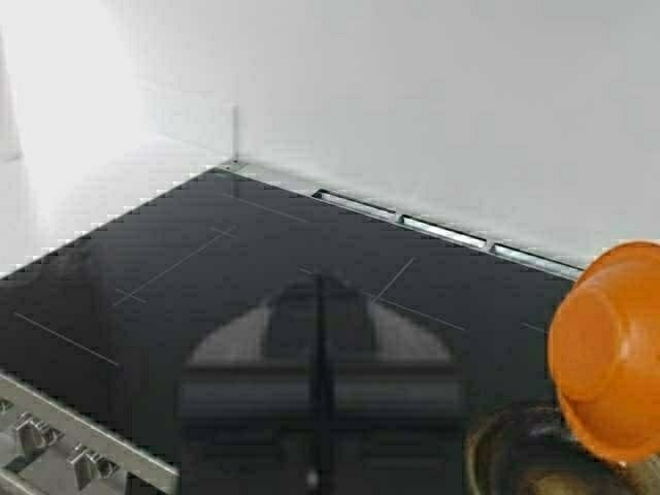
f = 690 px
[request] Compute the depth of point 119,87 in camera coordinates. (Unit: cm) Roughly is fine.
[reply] roughly 114 cm
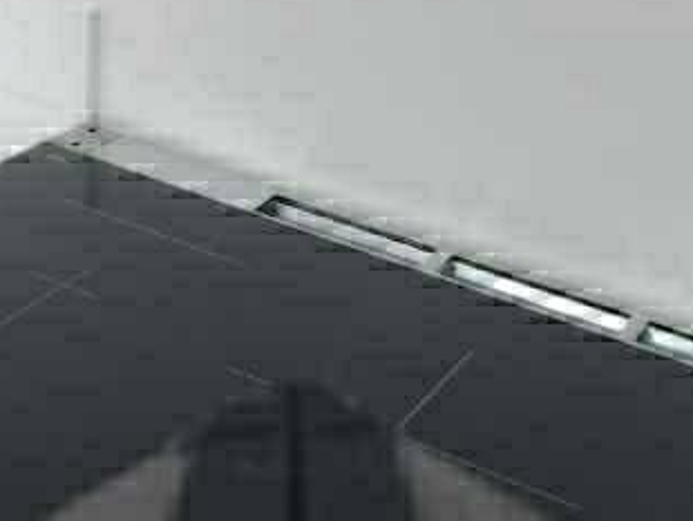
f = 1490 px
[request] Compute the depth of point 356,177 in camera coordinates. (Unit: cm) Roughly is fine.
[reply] roughly 105 cm
